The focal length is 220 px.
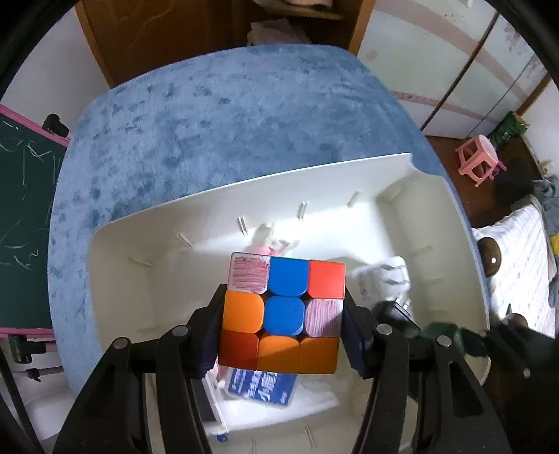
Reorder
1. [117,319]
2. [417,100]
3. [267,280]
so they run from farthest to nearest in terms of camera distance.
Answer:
[417,100]
[117,319]
[267,280]

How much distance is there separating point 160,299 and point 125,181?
0.158 metres

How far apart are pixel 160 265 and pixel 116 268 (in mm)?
53

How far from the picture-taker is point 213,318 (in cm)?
8.5

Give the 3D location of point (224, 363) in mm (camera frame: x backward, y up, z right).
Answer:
(-83, -61, -25)

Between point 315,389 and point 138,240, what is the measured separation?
0.681ft

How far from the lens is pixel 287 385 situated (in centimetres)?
13.2

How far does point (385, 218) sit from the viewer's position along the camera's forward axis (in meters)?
0.215

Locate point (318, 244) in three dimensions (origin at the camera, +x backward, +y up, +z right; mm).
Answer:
(-202, -12, 38)

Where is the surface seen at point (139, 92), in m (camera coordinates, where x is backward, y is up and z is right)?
(-0.272, 0.263, -0.261)

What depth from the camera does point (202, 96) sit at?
26.4 cm

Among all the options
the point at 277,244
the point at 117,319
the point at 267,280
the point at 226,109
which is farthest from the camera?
the point at 226,109

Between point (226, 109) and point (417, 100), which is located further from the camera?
point (417, 100)

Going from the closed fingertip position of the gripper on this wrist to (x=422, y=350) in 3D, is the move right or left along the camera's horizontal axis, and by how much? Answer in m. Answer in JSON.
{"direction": "right", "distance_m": 0.059}

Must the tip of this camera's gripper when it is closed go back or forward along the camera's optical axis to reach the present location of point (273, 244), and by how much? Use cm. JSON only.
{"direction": "forward", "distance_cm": 6.8}

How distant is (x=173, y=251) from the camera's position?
189mm

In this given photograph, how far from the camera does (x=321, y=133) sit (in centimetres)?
24.7

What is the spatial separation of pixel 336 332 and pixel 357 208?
0.156 meters

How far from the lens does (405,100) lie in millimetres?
760

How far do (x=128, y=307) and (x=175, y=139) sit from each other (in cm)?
20.7

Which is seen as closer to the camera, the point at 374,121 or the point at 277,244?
the point at 277,244

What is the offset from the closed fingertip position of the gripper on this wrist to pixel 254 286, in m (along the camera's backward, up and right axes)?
(0.036, 0.010, -0.011)

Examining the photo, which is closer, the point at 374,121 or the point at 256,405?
the point at 256,405

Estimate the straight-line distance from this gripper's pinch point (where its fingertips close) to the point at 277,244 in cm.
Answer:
7.2

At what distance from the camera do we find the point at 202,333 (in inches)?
2.92

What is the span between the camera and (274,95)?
0.881 feet

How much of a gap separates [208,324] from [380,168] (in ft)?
0.563
